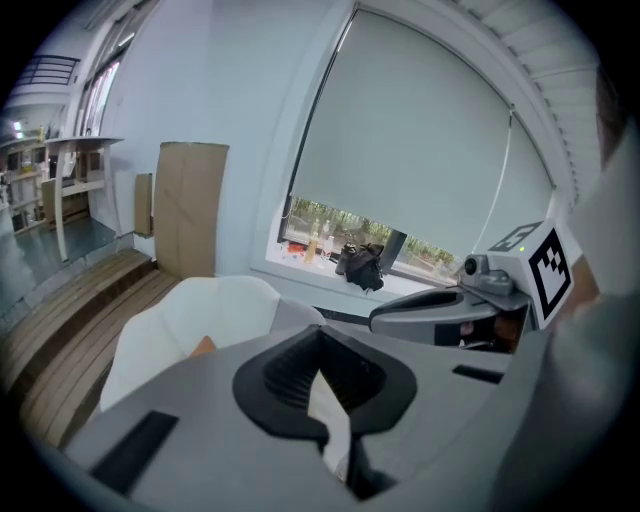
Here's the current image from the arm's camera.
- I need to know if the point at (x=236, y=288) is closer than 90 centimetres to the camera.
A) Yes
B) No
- A
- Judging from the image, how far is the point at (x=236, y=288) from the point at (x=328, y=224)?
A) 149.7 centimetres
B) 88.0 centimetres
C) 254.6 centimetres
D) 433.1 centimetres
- B
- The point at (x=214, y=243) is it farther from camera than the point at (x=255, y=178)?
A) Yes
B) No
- A
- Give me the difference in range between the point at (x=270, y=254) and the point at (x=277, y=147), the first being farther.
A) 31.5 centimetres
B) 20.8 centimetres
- A
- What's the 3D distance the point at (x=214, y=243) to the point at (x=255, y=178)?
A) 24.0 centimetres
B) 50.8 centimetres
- B
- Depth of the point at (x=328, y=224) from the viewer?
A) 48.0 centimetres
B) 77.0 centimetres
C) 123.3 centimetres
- C
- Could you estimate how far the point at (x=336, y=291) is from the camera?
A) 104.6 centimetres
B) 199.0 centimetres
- A
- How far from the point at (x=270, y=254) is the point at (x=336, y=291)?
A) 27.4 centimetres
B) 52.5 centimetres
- B
